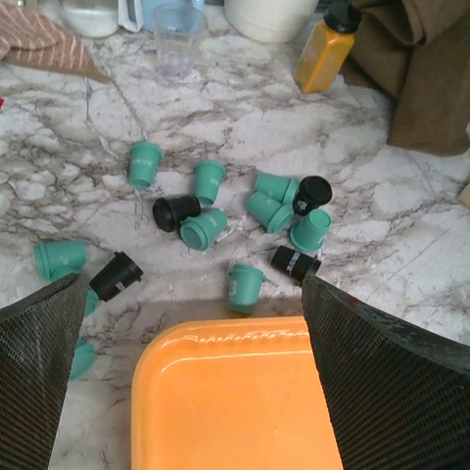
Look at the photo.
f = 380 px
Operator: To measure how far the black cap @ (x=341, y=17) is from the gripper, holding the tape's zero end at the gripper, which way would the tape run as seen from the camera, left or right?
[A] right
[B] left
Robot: A
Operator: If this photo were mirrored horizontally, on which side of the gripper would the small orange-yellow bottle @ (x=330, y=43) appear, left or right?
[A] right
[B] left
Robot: B
